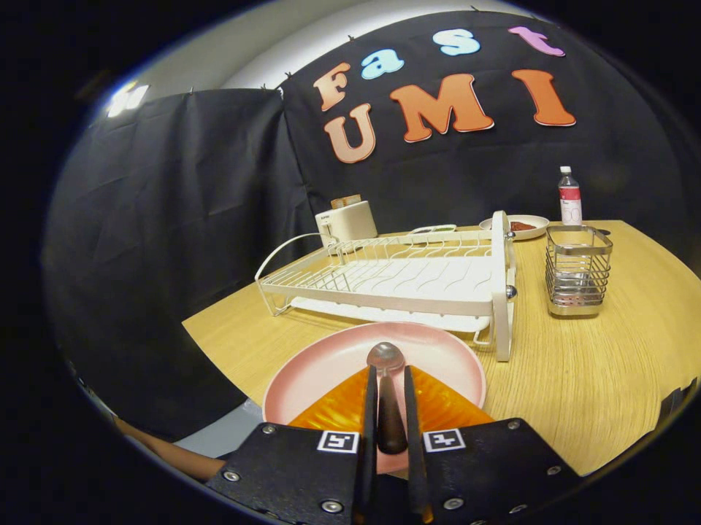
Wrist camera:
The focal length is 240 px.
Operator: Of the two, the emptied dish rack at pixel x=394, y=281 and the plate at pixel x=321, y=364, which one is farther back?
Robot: the emptied dish rack
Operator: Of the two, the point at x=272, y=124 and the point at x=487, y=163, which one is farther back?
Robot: the point at x=272, y=124
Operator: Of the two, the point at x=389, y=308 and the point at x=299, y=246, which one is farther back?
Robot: the point at x=299, y=246
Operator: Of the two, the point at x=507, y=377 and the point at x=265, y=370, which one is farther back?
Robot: the point at x=265, y=370
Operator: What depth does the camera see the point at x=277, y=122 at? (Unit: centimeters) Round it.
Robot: 106 centimetres
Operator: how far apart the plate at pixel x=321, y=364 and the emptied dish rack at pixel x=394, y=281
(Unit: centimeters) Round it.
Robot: 22 centimetres
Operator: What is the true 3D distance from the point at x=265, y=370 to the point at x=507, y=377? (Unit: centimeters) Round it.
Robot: 27 centimetres
